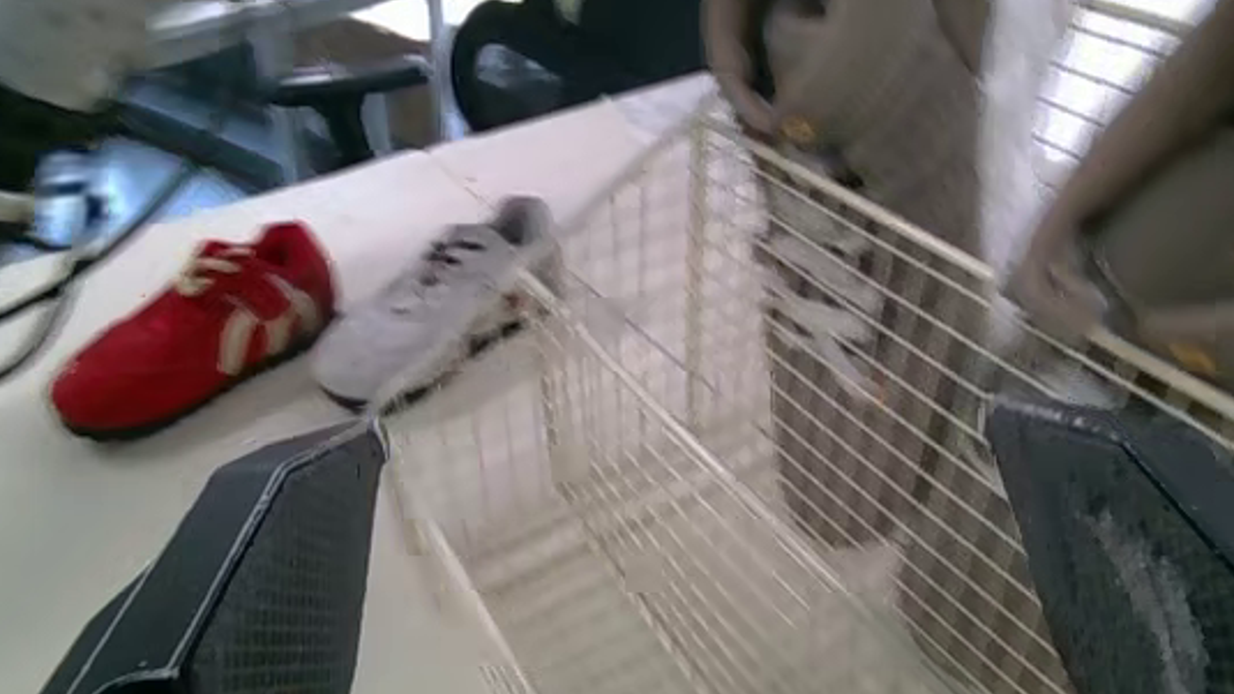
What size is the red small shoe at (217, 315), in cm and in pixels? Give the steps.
True size ≈ 15.9 cm
Opposite edges: (56, 407), (323, 256)
Size in pixels = √((323 - 56)² + (407 - 256)²) = 307 px
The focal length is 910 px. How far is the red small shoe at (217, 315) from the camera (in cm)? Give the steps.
Distance = focal length × true size / size in pixels = 910 × 15.9 / 307 = 47.1 cm
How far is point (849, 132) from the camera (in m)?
0.258
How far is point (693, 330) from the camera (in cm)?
38.0
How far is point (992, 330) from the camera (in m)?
0.244
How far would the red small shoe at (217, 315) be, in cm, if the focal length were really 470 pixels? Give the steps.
Distance = focal length × true size / size in pixels = 470 × 15.9 / 307 = 24.3 cm
